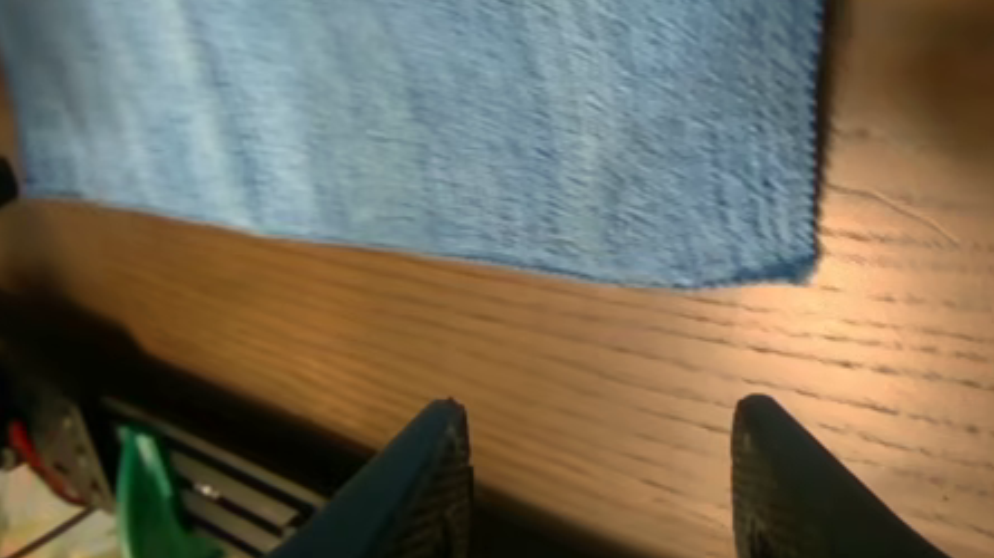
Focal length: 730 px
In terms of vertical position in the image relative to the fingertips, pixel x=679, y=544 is further down.
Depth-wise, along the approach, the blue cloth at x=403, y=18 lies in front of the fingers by 9.8 cm.
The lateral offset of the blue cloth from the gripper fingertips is 4.5 cm to the left.
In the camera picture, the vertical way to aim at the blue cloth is up.
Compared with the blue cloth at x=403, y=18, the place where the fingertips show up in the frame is lower.
